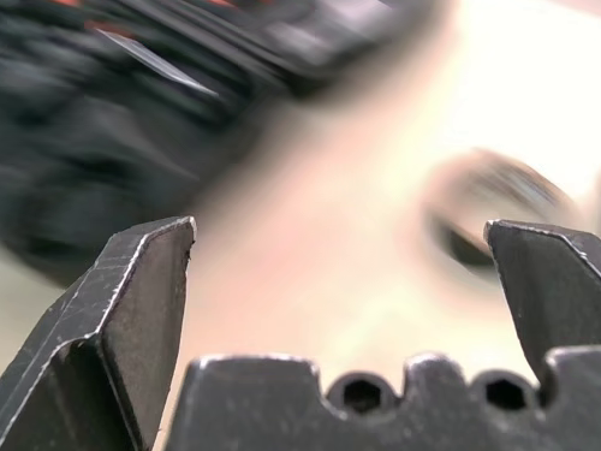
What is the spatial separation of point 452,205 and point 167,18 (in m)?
0.175

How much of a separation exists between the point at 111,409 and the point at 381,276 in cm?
14.0

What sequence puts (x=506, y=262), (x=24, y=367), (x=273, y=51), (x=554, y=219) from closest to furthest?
(x=24, y=367), (x=506, y=262), (x=554, y=219), (x=273, y=51)

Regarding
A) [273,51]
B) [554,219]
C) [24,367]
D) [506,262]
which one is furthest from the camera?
[273,51]

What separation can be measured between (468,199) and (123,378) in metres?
0.170

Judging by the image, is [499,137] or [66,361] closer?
[66,361]

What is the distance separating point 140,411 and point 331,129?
18.5 centimetres

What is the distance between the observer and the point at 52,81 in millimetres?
235

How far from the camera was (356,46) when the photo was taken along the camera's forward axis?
0.248 metres

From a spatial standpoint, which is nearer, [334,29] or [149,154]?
[149,154]

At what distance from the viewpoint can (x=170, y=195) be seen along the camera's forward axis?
0.668 feet

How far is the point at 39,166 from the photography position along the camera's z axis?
0.205 m

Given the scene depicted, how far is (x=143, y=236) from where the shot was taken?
7.8 cm

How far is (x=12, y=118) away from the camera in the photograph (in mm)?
228

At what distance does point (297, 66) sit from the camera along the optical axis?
0.240 meters

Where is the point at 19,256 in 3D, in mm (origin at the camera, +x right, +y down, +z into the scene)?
(-109, 12, 187)

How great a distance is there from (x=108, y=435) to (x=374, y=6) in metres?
0.255

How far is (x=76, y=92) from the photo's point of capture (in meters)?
0.230

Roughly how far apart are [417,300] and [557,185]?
0.082m

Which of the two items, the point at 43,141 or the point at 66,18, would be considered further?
the point at 66,18

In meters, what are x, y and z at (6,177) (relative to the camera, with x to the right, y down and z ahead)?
(-0.125, -0.021, 0.203)

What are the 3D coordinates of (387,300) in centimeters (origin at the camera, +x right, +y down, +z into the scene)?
(3.4, 2.9, 18.7)

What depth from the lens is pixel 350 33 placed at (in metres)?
0.248
